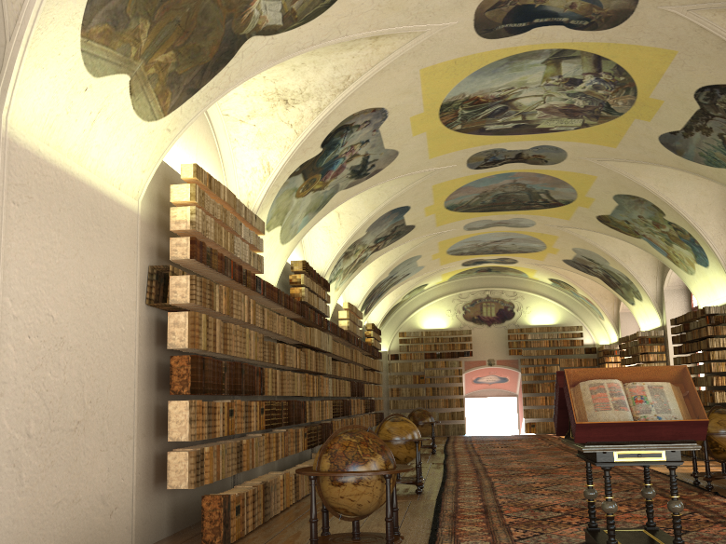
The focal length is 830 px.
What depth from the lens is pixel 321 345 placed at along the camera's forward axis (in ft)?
66.4

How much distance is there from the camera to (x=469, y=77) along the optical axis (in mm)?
14864

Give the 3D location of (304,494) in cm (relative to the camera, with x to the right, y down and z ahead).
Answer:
(-105, 397, 1482)

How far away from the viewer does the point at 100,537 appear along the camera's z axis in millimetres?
8654

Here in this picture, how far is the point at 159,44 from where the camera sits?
350 inches

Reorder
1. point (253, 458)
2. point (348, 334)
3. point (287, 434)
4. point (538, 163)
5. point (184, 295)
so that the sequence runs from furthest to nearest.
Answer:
point (348, 334)
point (538, 163)
point (287, 434)
point (253, 458)
point (184, 295)

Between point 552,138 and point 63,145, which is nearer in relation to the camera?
point 63,145

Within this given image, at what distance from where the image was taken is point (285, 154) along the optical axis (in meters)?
14.2

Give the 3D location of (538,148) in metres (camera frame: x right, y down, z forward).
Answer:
(4.15, -2.93, 19.57)

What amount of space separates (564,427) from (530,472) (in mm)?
9286

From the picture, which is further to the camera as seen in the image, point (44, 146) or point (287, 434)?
point (287, 434)

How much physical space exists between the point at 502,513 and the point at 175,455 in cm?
491

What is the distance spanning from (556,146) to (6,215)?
48.1ft

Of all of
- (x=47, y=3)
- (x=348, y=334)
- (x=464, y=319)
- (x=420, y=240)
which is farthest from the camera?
(x=464, y=319)

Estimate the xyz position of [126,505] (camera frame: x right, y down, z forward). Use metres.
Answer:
(-2.68, 2.64, 9.37)

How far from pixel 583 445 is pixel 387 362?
31299mm

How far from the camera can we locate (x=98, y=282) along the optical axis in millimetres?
8852

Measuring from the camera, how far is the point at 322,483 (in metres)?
8.67

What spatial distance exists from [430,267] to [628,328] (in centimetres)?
957

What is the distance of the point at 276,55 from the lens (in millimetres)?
11056

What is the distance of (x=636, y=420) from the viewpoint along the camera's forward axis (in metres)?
8.02

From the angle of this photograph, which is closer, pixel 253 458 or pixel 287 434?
pixel 253 458

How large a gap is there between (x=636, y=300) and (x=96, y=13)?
2658 cm
